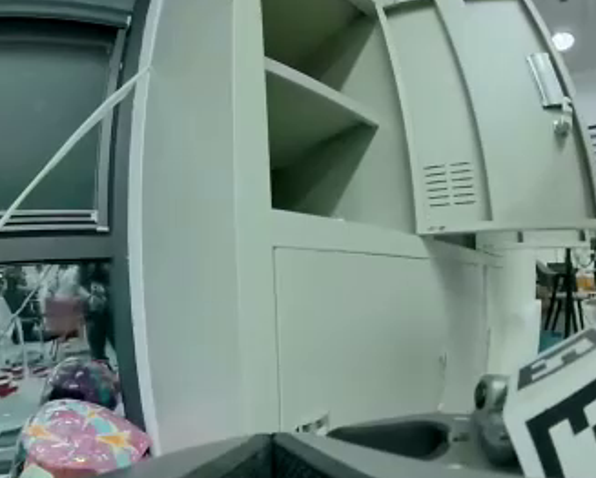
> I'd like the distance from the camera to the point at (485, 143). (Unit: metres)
0.345 m
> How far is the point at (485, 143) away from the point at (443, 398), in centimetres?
39.4 cm
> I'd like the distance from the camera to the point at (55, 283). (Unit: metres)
0.688 m
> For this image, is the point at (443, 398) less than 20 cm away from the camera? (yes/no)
no
